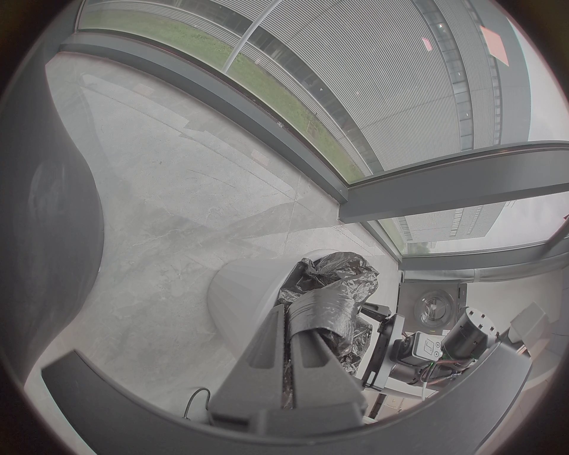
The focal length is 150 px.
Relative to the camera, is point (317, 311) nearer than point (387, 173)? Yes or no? Yes
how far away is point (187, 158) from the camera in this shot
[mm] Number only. 270
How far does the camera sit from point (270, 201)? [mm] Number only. 402
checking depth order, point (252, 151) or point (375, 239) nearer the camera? point (252, 151)
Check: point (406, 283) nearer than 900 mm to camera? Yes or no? No
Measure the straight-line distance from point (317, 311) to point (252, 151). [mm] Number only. 399
